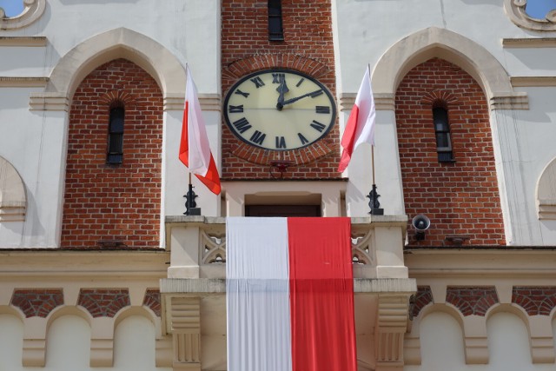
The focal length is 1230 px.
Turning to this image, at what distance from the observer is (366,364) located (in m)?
14.6

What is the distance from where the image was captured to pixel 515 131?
16.6 metres

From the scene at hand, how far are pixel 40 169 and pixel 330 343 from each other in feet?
15.4

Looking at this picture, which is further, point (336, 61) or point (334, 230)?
point (336, 61)

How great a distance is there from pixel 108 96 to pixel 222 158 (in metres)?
1.91

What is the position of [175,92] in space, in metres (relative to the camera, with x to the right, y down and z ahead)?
(-1.39, -1.25, 16.66)

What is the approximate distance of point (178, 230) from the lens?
1439 centimetres

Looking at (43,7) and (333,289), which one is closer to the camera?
(333,289)

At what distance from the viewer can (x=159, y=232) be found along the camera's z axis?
51.7 ft

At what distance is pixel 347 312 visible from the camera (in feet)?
45.9

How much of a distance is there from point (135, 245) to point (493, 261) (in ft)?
14.8

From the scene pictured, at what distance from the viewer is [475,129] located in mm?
16734

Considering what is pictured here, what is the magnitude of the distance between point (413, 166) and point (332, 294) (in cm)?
302

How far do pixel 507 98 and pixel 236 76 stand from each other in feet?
12.2

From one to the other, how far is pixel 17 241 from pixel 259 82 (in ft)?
13.0

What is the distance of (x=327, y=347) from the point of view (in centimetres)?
1388

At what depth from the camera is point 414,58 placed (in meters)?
17.1

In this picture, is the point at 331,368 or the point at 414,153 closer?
the point at 331,368

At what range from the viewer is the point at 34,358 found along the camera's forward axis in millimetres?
14555

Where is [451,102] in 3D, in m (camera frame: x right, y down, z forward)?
(2.38, -1.13, 16.97)

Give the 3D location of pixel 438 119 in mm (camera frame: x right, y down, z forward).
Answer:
(2199, -906, 16938)
